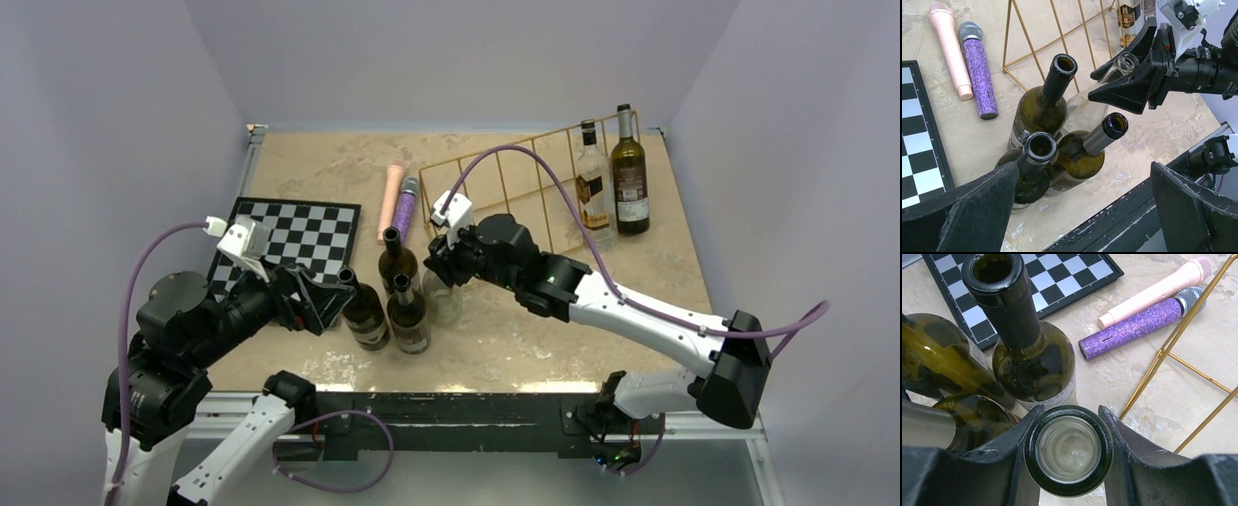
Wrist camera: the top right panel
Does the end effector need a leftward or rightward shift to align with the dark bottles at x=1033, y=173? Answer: The dark bottles at x=1033, y=173? left.
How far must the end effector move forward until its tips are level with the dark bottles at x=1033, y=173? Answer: Roughly 38 millimetres.
